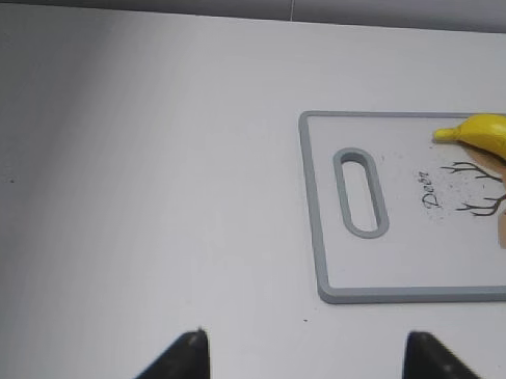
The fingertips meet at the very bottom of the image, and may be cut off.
Does reaching the cutting board at (321, 208) mean moving the hand left or right?
Answer:
right
how far ahead along the gripper direction is the cutting board at (321, 208)
Measure in meters.
Answer:
0.325 m
